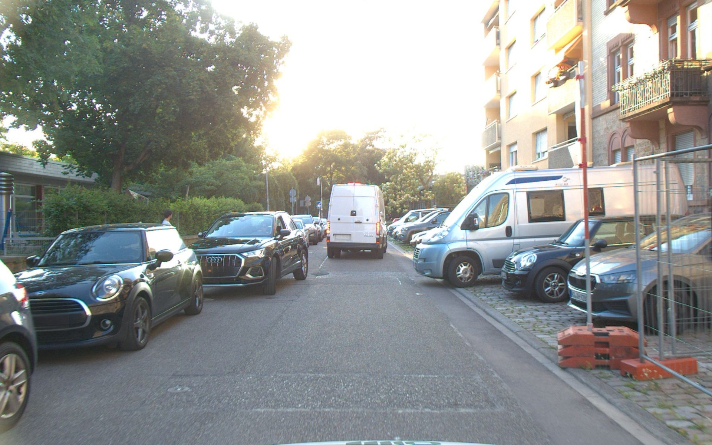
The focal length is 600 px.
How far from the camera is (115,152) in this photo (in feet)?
70.9

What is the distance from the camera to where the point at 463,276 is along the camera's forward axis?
1303 cm

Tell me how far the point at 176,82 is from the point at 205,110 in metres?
1.56

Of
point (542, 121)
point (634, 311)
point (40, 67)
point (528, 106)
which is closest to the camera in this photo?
point (634, 311)

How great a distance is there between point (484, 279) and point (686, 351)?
816 centimetres

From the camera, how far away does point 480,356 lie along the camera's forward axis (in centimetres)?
646

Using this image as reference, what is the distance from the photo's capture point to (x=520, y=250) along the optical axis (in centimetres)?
1095

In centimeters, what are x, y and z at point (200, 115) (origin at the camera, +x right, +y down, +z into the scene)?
(-547, -335, 2026)

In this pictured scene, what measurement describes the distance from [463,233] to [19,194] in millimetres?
22040

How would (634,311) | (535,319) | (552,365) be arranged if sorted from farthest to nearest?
(535,319), (634,311), (552,365)

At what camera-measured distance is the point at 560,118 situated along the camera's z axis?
26741 mm

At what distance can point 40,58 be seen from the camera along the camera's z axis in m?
11.6

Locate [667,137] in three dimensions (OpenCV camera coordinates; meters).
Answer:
(8.94, -2.27, 17.53)

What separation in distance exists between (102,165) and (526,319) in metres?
19.6

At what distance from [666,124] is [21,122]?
22.5m

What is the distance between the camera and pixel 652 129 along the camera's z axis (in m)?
17.9

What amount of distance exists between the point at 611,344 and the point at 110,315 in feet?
17.3

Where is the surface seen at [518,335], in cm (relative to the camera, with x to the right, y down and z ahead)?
(202, 143, 772)

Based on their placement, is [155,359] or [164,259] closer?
[155,359]

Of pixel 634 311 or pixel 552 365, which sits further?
pixel 634 311

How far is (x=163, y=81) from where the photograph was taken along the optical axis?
1847 cm

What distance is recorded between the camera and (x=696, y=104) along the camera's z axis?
50.7 ft

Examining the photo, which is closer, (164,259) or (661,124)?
(164,259)
